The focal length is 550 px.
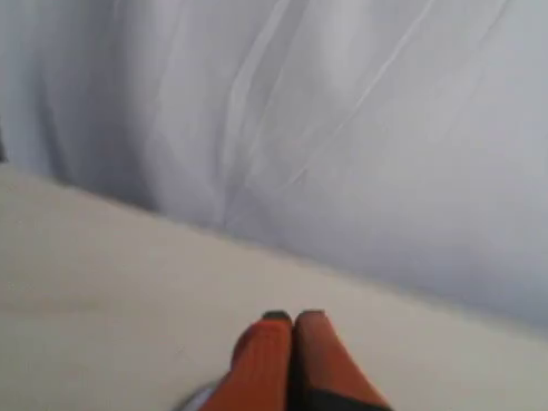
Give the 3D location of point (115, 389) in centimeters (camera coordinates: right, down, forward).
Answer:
(-13.2, 15.3, 46.5)

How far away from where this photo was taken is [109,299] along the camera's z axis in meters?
0.550

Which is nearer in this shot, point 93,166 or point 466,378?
point 466,378

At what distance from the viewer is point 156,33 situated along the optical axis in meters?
0.758

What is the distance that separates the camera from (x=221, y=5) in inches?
29.07

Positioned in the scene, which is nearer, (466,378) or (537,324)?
(466,378)

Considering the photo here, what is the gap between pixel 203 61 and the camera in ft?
2.553

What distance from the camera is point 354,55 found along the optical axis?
747mm

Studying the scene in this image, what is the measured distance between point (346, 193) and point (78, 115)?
0.423 meters

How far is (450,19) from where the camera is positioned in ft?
2.332

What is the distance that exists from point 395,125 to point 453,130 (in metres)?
0.083

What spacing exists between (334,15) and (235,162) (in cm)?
26.2

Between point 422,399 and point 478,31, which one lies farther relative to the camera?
point 478,31

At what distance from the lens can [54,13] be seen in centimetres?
76.5

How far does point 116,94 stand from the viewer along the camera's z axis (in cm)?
81.1

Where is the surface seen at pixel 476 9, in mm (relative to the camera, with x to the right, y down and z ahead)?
(259, -251, 700)

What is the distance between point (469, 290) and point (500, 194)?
0.187m

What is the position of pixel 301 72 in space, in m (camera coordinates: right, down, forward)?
(0.038, -0.186, 0.770)

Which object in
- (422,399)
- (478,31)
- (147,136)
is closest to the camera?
(422,399)

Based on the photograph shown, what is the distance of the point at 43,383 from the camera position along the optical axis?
446mm

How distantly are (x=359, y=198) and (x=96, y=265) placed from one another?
0.427 metres

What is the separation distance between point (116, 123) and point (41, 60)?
0.130 m

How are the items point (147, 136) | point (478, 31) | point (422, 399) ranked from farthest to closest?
point (147, 136), point (478, 31), point (422, 399)
